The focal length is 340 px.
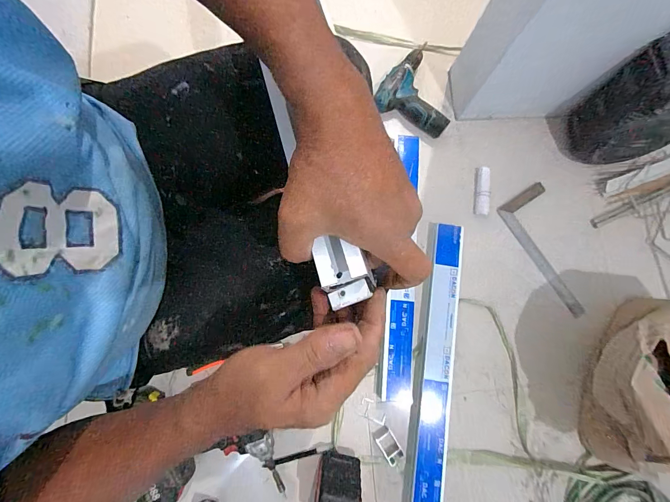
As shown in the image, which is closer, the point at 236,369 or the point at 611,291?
the point at 236,369

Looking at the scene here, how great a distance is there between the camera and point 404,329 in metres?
0.702

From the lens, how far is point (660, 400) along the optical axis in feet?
1.683

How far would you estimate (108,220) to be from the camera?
25.5 centimetres

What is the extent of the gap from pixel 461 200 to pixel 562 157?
0.931ft

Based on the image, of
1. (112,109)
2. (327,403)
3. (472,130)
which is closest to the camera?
(327,403)

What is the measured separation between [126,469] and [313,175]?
0.835ft

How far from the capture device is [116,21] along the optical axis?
863 millimetres

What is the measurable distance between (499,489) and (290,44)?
0.839 meters

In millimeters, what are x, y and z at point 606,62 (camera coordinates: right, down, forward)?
(520, -361, 651)

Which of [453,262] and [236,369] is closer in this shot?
[236,369]

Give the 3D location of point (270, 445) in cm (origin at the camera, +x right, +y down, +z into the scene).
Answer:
(-12.0, 36.0, 62.9)

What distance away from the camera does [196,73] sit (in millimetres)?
387

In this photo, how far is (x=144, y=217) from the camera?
1.012ft

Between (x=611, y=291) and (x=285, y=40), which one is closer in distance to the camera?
(x=285, y=40)

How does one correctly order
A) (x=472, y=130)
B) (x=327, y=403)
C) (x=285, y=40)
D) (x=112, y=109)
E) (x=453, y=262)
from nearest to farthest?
(x=285, y=40) → (x=327, y=403) → (x=112, y=109) → (x=453, y=262) → (x=472, y=130)

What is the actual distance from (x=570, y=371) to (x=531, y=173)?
18.19 inches

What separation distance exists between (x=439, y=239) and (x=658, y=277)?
49.7 cm

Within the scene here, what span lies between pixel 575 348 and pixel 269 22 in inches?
33.58

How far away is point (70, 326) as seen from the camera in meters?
0.229

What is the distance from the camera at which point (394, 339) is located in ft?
2.296

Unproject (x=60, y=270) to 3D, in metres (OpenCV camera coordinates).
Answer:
(-0.182, 0.013, 0.225)

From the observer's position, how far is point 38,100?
0.201 metres
